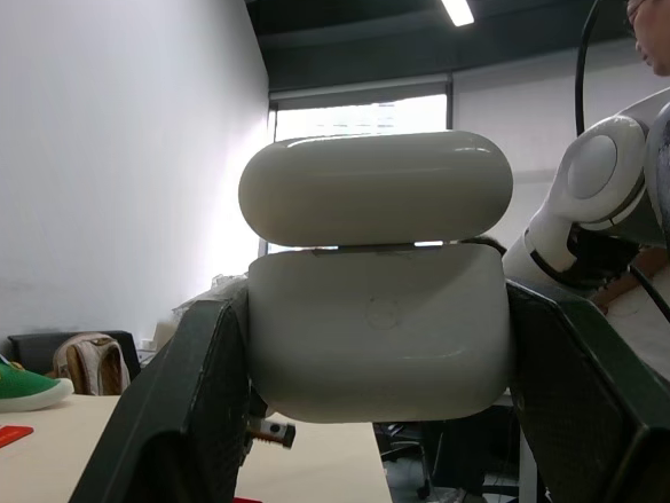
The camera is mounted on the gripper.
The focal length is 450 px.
> How long would a straight line from the case at (376,275) to the surface at (447,212) be? Answer in inches.
0.7 inches
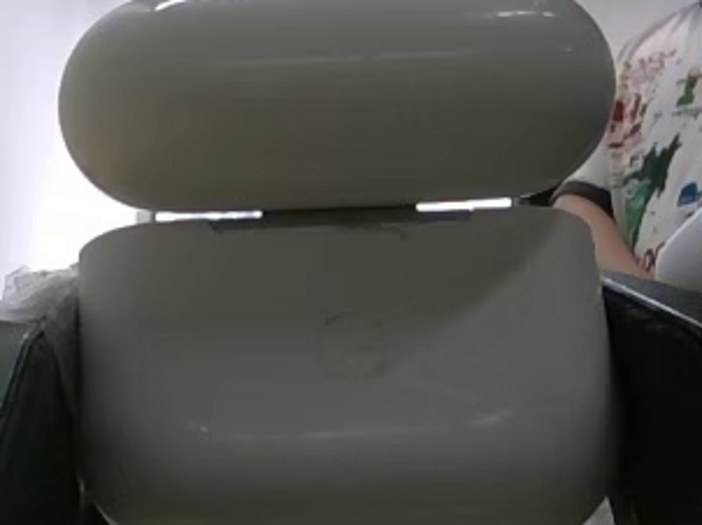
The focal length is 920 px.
> How long would a straight line from the white printed shirt at (700,98) to the surface at (377,121) be? Answer in inches.
37.1 inches
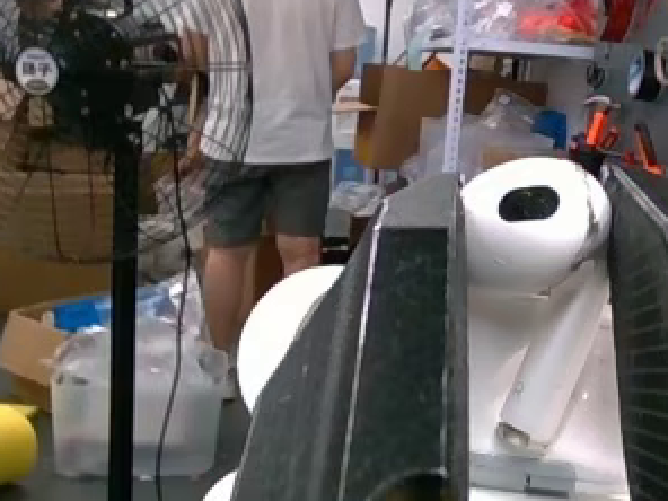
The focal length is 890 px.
> How long would a straight line from the earbuds at (533,224) to the surface at (513,398) be? Answer in inches.
1.0 inches
